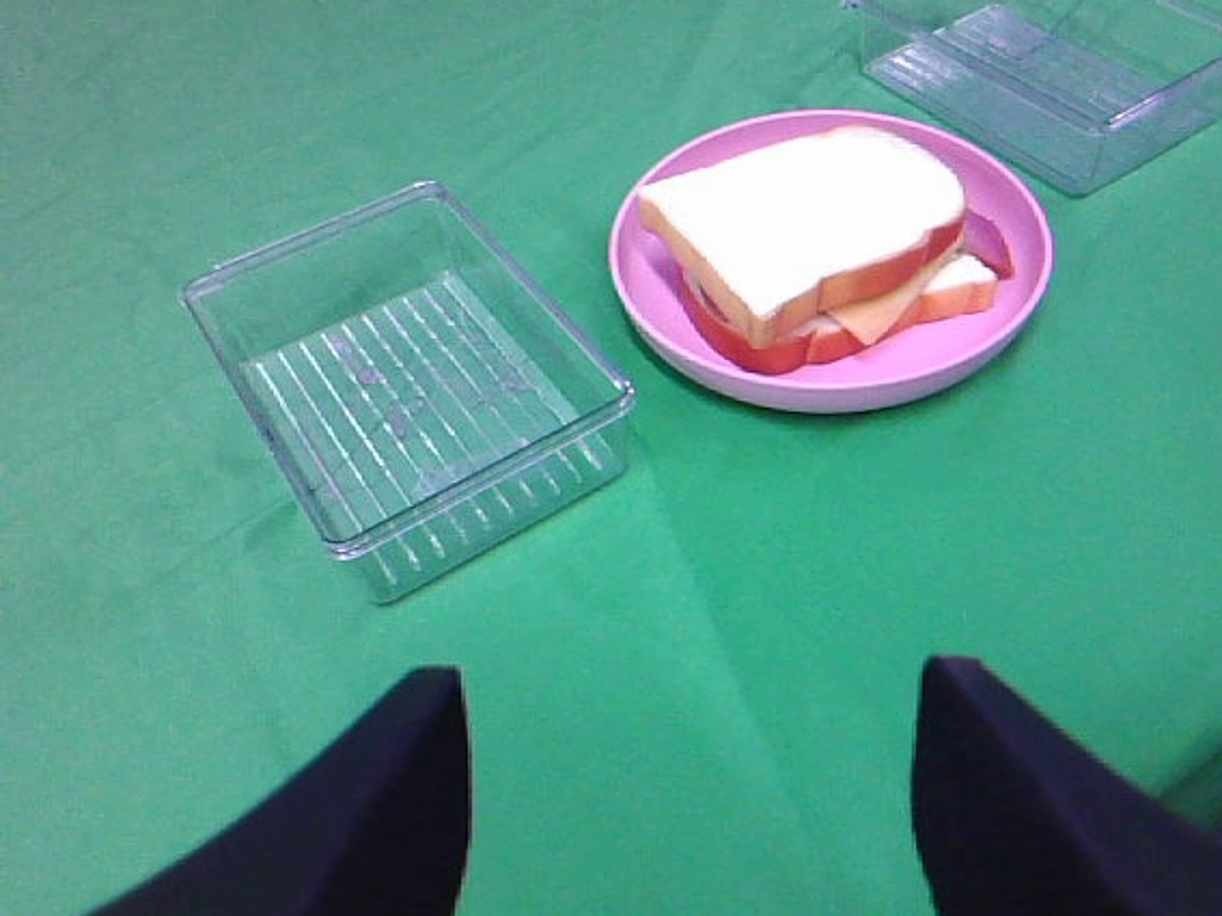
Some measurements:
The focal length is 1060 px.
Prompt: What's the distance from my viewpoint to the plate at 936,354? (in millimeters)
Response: About 498 millimeters.

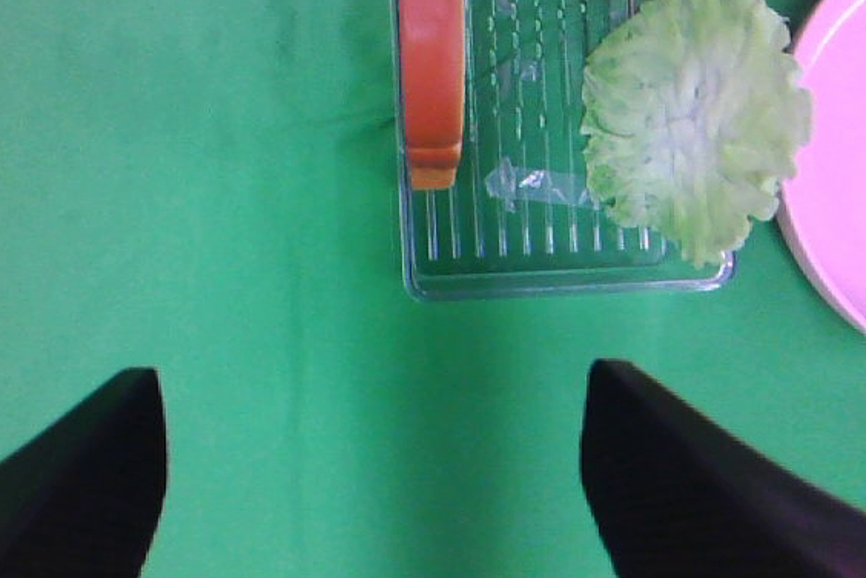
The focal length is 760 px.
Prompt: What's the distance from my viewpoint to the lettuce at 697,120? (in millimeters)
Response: About 322 millimeters.

